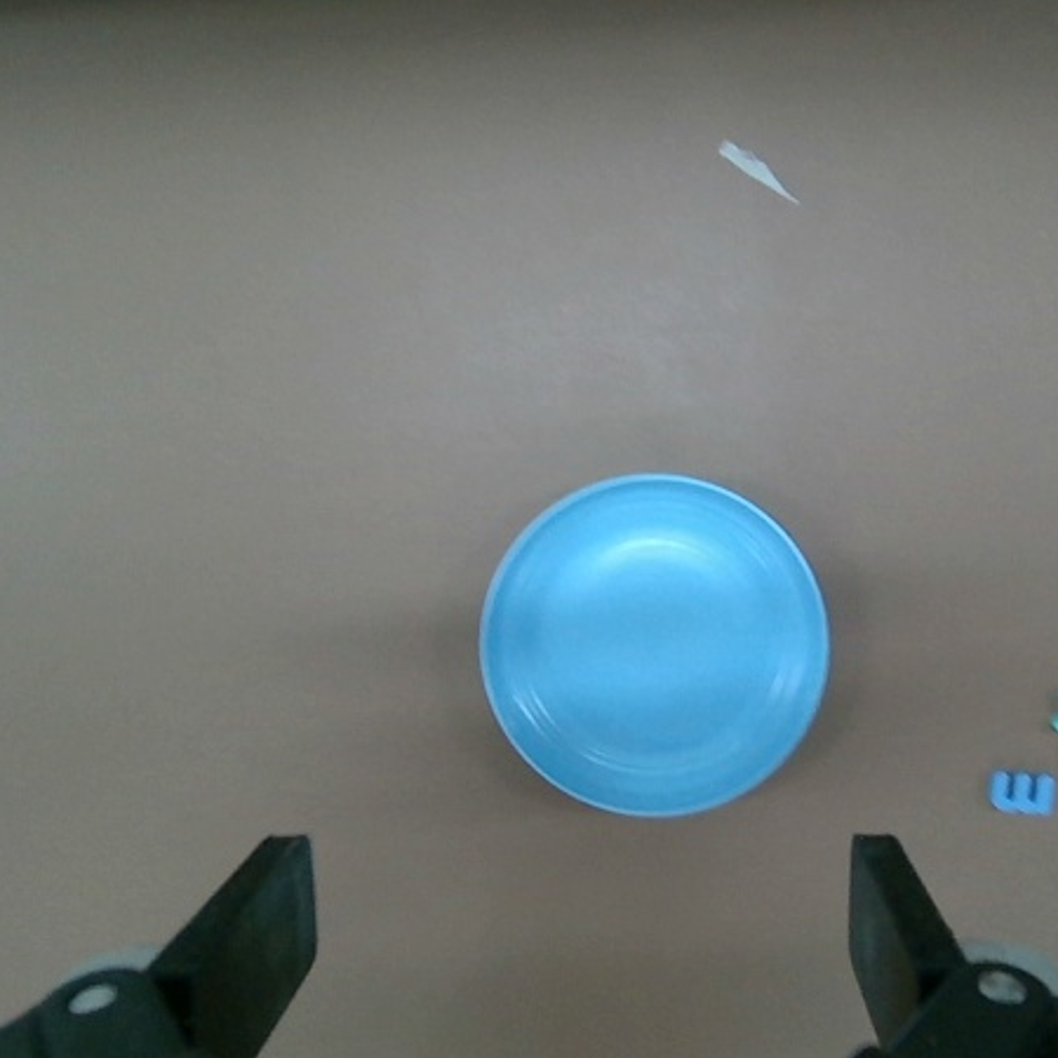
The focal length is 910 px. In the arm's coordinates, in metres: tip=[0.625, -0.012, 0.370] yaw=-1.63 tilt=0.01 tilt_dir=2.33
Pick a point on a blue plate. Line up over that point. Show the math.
Blue plate: pixel (654, 643)
Going straight down, the gripper lands at: (630, 556)
Offset right in the picture ≈ 0.013 m
Offset up in the picture ≈ -0.051 m
Picture right, in the arm's axes = (cos(yaw), sin(yaw)) = (cos(-1.63), sin(-1.63)) = (-0.059, -0.998)
Picture up, in the arm's axes = (-sin(yaw), cos(yaw)) = (0.998, -0.059)
Move = offset right × picture right + offset up × picture up = 0.013 × (-0.059, -0.998) + (-0.051) × (0.998, -0.059) = (-0.052, -0.010) m
Goal = tip + move = (0.625, -0.012) + (-0.052, -0.010) = (0.573, -0.022) m
Length of the move = √((-0.052)² + (-0.010)²) = 0.053 m
Lined up already (within 0.02 m)? 0.053 ≥ 0.02, so no
